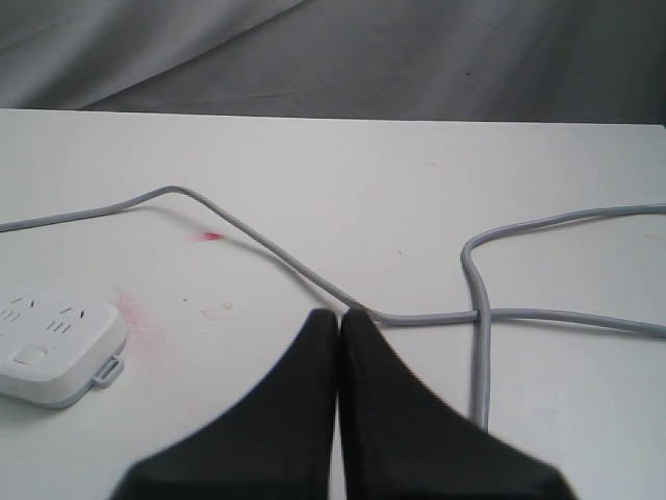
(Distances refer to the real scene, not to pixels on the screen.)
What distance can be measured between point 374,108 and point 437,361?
1.017m

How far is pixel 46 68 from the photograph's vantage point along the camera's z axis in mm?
1211

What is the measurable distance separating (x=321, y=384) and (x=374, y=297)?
0.305 metres

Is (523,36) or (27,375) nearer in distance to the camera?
(27,375)

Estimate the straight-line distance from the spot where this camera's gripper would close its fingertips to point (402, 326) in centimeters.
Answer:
24.7

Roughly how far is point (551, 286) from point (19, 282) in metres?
0.414

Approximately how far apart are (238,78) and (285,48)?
5.36 inches

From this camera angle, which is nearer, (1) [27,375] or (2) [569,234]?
(1) [27,375]

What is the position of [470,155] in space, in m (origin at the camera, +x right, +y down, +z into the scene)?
(0.155, -0.081, 0.575)

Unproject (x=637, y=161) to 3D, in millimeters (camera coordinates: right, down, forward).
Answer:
(323, -70, 549)

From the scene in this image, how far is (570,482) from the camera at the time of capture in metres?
0.265

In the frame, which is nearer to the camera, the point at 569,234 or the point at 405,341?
the point at 405,341

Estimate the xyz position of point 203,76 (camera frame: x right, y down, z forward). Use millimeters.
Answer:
(-309, -364, 1236)

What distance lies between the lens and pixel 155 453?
28.4cm

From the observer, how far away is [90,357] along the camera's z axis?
1.032 ft

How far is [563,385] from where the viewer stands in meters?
0.315

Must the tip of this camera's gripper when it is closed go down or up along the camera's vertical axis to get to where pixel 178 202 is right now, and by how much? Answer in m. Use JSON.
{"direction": "up", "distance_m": 0.059}

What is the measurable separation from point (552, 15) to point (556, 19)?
1.3cm

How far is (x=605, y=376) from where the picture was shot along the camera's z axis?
0.319 meters

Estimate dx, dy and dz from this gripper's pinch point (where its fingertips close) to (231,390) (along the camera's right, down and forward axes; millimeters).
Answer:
(-64, 66, 198)

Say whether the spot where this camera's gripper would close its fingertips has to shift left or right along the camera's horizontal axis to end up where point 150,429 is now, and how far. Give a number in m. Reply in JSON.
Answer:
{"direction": "left", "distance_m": 0.106}

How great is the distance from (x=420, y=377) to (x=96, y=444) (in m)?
0.193

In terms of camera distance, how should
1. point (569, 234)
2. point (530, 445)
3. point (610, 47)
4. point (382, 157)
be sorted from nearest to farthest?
point (530, 445) → point (569, 234) → point (382, 157) → point (610, 47)

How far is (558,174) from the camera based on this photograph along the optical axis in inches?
20.98

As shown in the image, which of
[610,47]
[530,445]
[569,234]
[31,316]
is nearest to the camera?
[530,445]

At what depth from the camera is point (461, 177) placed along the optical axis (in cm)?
53.5

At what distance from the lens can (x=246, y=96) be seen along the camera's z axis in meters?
1.266
